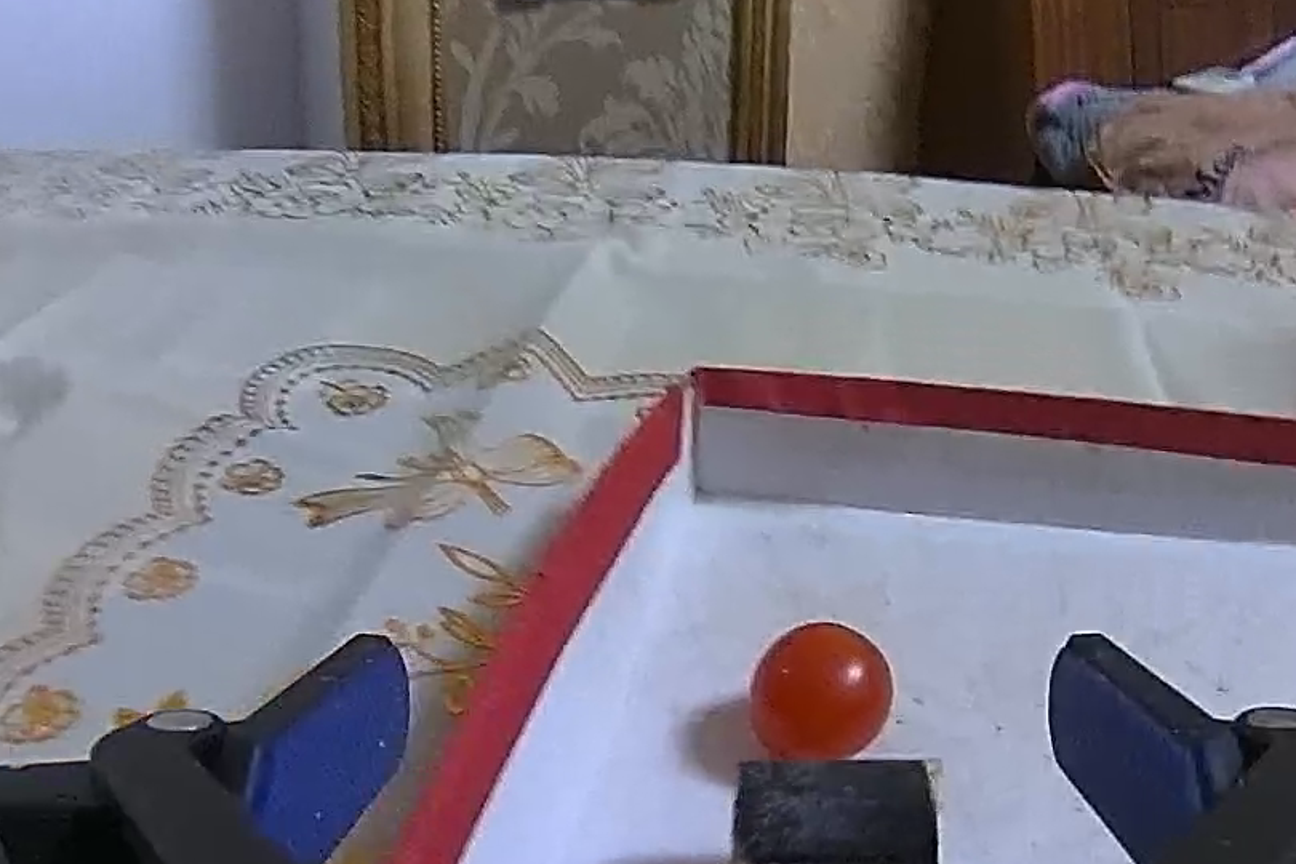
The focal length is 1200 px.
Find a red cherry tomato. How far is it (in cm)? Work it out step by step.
Position in the image: (818, 684)
Edges: (749, 690), (890, 690)
Apparent size = 890 - 749 = 141 px
True size ~ 2.6 cm
Distance = focal length * true size / apparent size = 1200 * 2.6 / 141 = 22.1 cm
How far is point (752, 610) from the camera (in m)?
0.262
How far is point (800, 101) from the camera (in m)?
1.141
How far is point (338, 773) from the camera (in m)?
0.113
